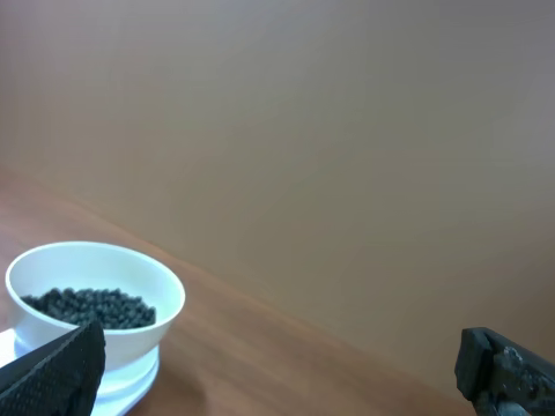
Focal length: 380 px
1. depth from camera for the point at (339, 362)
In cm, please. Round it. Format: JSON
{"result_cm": 59}
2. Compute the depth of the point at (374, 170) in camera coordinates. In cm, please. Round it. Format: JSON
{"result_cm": 59}
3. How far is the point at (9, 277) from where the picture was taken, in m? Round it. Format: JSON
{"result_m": 0.34}
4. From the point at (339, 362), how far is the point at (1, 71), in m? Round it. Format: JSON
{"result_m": 0.92}
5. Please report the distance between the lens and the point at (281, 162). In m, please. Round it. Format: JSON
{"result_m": 0.64}
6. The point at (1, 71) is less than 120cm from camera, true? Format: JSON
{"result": true}
